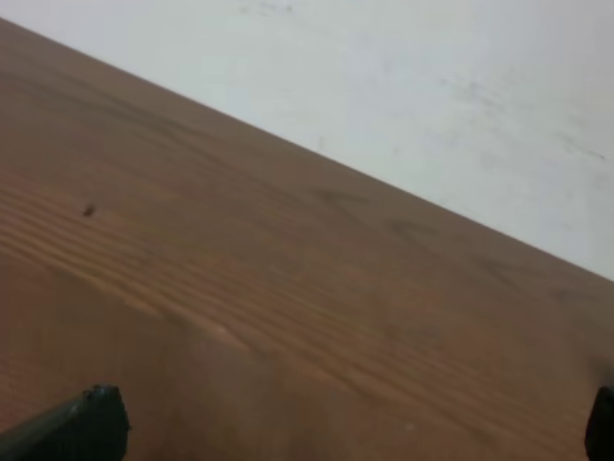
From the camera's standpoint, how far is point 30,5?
23.67 inches

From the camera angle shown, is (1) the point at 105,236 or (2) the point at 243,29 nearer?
(1) the point at 105,236

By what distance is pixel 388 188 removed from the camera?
59.7cm

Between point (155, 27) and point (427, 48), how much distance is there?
0.312 m

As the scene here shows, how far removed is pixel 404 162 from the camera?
1.941ft

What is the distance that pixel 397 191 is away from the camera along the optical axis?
600 millimetres

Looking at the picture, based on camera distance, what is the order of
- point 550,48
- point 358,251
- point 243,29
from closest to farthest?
point 358,251
point 550,48
point 243,29

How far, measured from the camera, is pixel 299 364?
32.5 centimetres

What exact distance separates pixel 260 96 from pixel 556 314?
415 mm

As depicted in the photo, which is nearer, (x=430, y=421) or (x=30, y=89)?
(x=430, y=421)

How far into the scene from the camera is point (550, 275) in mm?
558

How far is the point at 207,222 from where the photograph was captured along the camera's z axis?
0.420 m

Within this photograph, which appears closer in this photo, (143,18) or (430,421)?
(430,421)

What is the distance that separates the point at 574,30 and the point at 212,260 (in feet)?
1.410

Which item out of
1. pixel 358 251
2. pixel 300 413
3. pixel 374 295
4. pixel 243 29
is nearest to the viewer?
pixel 300 413

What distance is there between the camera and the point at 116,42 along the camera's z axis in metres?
0.600

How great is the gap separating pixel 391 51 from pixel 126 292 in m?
0.378

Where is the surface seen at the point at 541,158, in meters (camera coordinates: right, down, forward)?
(0.276, -0.085, 0.552)

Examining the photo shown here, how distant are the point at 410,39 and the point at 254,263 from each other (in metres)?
0.307

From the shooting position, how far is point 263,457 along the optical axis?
26.3 cm

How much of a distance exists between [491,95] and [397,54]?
115mm

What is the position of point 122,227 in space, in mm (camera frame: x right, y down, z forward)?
(-138, -2, 381)

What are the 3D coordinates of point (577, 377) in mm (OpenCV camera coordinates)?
(242, 132, 413)
